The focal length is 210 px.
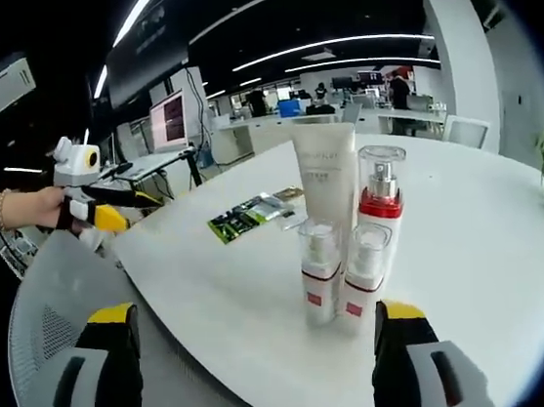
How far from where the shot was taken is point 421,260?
23.0 centimetres

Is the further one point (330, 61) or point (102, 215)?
point (330, 61)

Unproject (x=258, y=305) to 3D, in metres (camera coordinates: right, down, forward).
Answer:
(-0.015, 0.124, 0.232)

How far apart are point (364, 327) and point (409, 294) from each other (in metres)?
0.074

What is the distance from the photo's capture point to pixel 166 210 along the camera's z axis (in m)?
0.573

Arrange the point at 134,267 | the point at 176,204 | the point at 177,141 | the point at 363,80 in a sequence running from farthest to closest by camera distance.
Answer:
the point at 363,80
the point at 177,141
the point at 176,204
the point at 134,267

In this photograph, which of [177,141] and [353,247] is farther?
[177,141]

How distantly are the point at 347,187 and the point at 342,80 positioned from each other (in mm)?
5744

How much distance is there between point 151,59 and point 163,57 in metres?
0.074

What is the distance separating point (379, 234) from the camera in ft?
0.418

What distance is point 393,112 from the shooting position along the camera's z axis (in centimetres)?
223.1

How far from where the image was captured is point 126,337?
5.8cm

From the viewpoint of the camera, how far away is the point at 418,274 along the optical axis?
21.1 centimetres

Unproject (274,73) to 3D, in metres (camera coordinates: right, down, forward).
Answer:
(0.147, -3.570, 4.869)

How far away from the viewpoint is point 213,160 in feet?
12.854

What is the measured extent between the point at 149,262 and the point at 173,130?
0.602m

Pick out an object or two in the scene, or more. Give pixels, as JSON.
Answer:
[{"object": "mesh chair", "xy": [44, 322]}]

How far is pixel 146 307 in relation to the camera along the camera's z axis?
249mm
